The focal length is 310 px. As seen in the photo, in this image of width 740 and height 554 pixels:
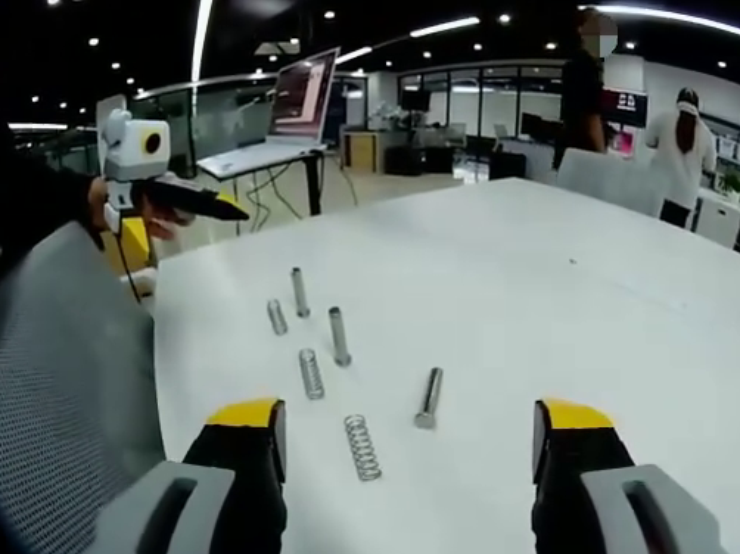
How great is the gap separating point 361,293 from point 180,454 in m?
0.287

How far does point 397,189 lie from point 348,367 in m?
3.797

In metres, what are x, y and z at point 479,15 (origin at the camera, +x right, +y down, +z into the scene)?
(1.470, -3.769, 3.097)

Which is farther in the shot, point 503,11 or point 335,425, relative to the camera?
point 503,11

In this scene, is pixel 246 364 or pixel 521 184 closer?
pixel 246 364

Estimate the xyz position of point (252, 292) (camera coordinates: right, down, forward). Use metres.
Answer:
(-0.166, 0.022, 0.420)

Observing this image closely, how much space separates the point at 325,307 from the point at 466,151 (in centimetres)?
514.6

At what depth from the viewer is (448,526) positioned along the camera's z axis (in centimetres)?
14.3

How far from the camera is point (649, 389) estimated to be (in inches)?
7.78

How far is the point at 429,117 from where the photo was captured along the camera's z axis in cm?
495.3

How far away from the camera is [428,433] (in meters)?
0.213

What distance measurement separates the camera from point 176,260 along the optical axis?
540mm

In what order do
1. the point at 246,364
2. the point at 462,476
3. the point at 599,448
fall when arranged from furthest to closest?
the point at 246,364, the point at 462,476, the point at 599,448

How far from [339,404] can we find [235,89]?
6152 mm

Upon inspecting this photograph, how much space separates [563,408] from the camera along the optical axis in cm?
11.1

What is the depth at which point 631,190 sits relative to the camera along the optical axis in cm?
84.7

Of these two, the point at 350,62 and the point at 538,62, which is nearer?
the point at 538,62

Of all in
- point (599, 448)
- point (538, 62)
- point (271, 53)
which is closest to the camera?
point (599, 448)

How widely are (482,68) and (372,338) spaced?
567.5cm

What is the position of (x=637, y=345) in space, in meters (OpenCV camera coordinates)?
(0.304, 0.083, 0.255)

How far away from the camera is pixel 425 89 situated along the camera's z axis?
483.4 cm

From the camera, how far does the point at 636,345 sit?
255 mm

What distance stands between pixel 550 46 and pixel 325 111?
200.14 inches
